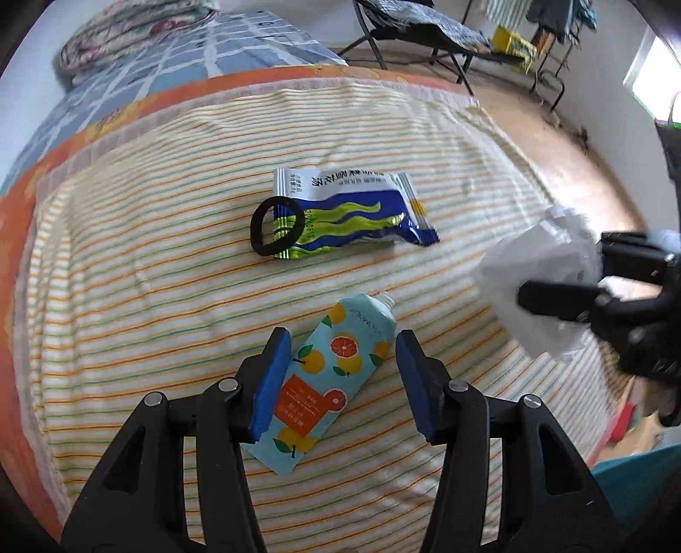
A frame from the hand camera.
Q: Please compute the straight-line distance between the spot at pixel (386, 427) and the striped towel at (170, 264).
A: 6.0 inches.
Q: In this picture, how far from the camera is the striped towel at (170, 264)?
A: 5.3 inches.
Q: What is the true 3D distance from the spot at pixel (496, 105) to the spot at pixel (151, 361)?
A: 71.2 inches.
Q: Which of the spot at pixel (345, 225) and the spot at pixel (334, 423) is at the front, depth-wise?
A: The spot at pixel (334, 423).
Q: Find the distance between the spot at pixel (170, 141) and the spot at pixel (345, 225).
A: 7.2 inches.
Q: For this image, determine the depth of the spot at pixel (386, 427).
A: 4.5 inches.
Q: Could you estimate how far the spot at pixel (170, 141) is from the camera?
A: 7.0 inches.
